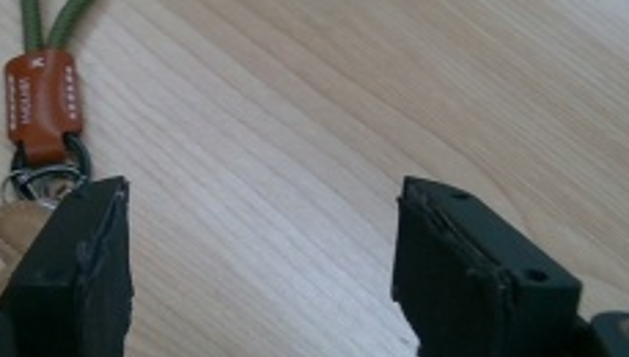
(1) Say which is more distant from the camera: the keychain at (45, 108) or the surface at (281, 86).
Solution: surface at (281, 86)
(2) What's the depth of the surface at (193, 105) in this frame, in centimeters? Just the number.
Solution: 21.3
(3) i need the depth for the surface at (534, 67)
Report lengths in centimeters. Just the number.
Solution: 24.0
(4) Give me the direct distance from the surface at (237, 303) to the keychain at (45, 108). Report lengths in centimeters. Just the number.
Solution: 9.2
